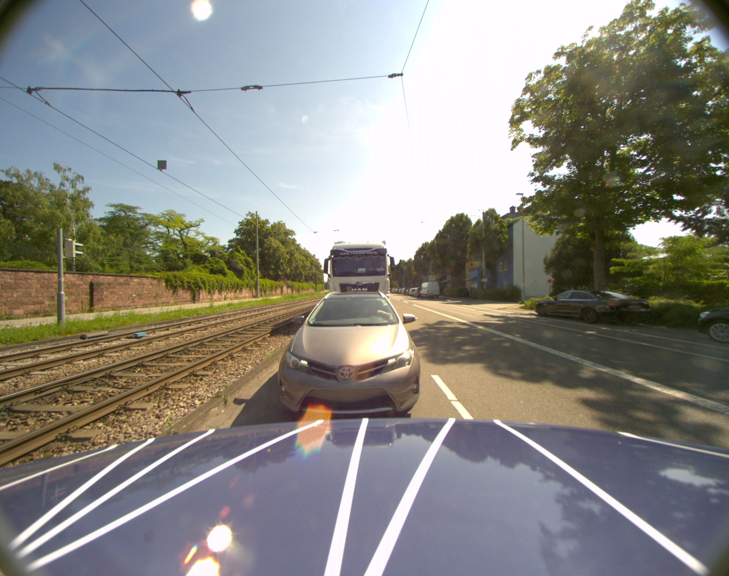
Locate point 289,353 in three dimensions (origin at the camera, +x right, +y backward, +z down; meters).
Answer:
(-0.96, -3.22, 0.79)

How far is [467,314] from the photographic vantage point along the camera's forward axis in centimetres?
1536

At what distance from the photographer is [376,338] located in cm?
355

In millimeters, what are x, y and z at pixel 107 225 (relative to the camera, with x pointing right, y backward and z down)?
(-54399, -53835, -13687)

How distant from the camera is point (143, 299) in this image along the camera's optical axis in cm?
1655

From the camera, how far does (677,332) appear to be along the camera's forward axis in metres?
9.52

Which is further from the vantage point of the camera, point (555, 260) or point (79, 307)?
point (555, 260)

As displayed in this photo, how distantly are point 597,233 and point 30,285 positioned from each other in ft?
91.6

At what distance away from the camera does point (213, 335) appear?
9.17m

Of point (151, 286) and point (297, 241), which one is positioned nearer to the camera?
point (151, 286)

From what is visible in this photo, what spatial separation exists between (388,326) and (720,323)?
32.6ft

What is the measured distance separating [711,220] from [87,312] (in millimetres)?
44671

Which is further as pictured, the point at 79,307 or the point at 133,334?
the point at 79,307

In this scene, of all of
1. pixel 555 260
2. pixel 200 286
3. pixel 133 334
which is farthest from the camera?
pixel 200 286

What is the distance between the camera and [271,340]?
8.31 meters

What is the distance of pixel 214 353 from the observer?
22.8 feet

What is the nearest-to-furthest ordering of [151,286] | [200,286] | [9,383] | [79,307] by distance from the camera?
1. [9,383]
2. [79,307]
3. [151,286]
4. [200,286]

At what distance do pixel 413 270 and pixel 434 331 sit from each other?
211 ft

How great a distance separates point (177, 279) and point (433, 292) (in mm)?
32485

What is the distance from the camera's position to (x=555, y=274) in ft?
71.3

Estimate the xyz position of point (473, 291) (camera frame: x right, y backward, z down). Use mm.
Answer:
(13956, -33114, 47)

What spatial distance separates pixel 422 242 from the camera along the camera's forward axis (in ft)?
208

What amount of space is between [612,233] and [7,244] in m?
52.9
